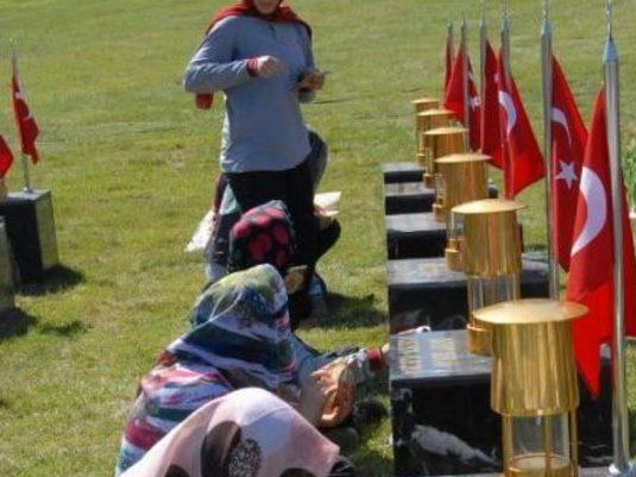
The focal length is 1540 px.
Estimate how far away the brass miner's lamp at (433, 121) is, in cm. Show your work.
Opposite edges: (421, 99), (423, 165)
Physical size: about 33.3 cm
Size in the image = sqrt((423 - 421)^2 + (165 - 99)^2) = 66 px
Depth = focal length * physical size / size in the image = 1540 * 33.3 / 66 = 777.0 cm
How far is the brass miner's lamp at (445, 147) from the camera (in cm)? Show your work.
Opposite edges: (434, 127), (435, 189)
Physical size: about 25.6 cm
Size in the image = sqrt((435 - 434)^2 + (189 - 127)^2) = 62 px
Depth = focal length * physical size / size in the image = 1540 * 25.6 / 62 = 635.9 cm
